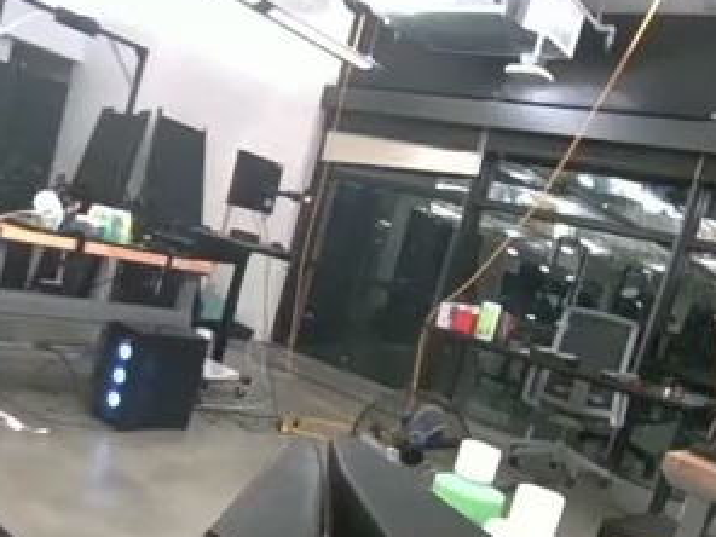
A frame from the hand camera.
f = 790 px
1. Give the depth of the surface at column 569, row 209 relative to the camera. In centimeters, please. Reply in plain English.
From where the picture was taken, the surface at column 569, row 209 is about 498.4 cm away.
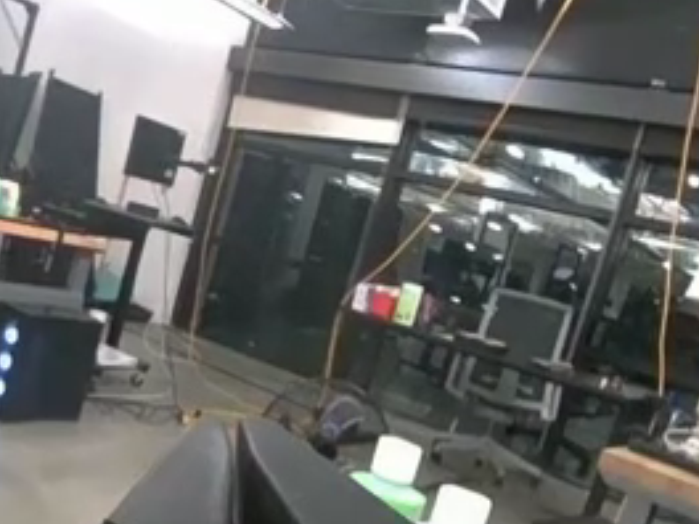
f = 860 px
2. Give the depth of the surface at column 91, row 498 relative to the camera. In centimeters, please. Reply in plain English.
From where the picture was taken, the surface at column 91, row 498 is about 291.7 cm away.
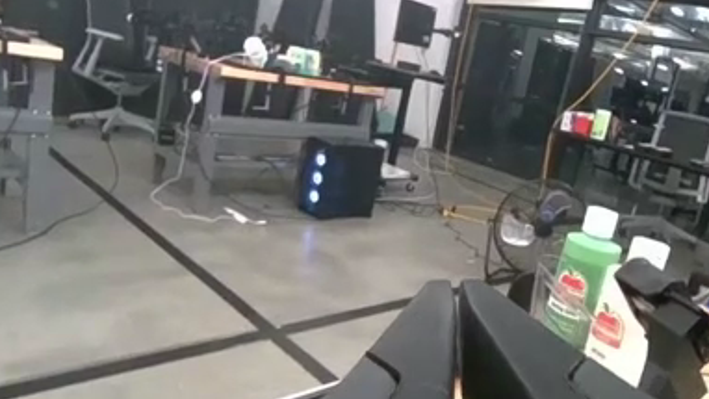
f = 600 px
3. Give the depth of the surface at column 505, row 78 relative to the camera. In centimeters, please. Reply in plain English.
From where the picture was taken, the surface at column 505, row 78 is about 524.8 cm away.
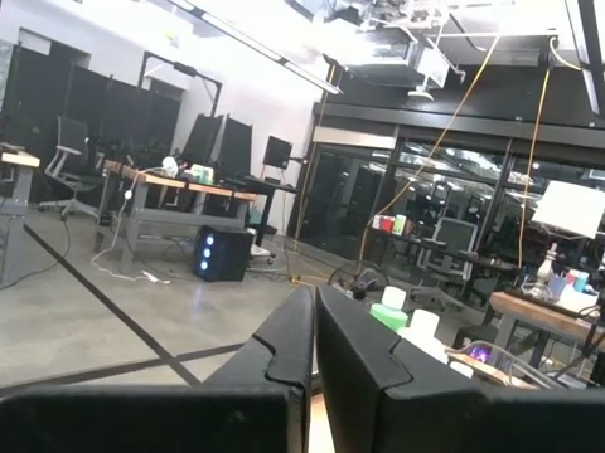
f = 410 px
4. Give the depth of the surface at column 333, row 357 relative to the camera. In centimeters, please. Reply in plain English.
From where the picture was taken, the surface at column 333, row 357 is about 8.3 cm away.
